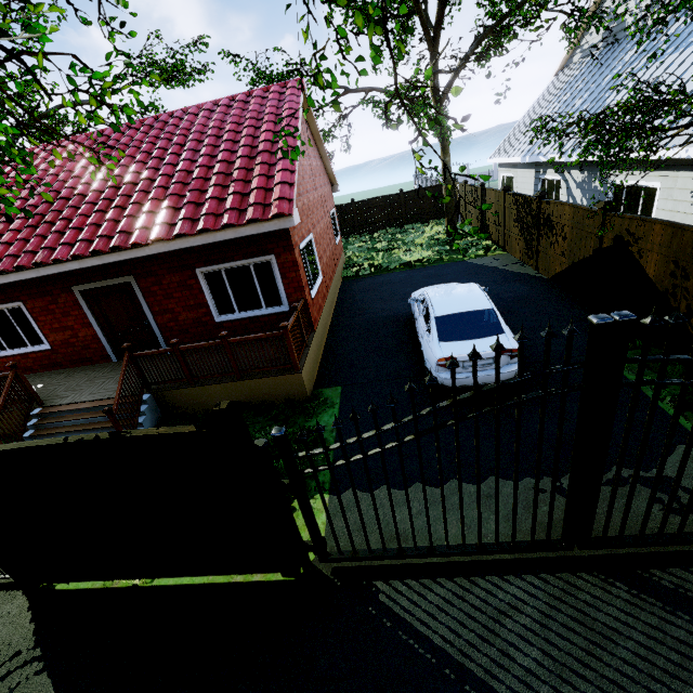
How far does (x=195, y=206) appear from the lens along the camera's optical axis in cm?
788

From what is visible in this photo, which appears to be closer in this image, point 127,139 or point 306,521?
point 306,521

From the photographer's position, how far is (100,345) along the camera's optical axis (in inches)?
379

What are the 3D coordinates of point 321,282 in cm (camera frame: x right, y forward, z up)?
(-79, 1070, 199)

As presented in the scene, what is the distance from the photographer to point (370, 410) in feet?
10.7

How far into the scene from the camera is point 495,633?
3500 mm

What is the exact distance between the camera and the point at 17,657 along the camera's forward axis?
4.16m

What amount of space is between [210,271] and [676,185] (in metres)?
11.2

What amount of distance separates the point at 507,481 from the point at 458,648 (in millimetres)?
2191

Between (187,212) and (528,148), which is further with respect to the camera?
(528,148)

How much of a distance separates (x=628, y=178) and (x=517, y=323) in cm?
537

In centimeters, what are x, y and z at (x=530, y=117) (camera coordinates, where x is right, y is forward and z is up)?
(912, 1722, 1138)

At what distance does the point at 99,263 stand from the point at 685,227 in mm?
11522

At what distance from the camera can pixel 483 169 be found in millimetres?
64938

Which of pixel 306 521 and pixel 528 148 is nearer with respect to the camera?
pixel 306 521

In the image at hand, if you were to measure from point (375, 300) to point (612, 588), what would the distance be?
983cm

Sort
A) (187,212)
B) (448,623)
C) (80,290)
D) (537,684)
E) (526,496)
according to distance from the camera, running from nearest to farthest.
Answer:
1. (537,684)
2. (448,623)
3. (526,496)
4. (187,212)
5. (80,290)

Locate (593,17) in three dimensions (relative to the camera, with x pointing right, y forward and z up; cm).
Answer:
(897, 1256, 1191)

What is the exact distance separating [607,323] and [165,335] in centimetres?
960

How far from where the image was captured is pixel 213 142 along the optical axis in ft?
30.5

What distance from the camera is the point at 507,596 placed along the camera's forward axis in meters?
3.77

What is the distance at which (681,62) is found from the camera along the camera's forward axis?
8.93m

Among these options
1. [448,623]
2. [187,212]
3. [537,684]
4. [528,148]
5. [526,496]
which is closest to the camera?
[537,684]
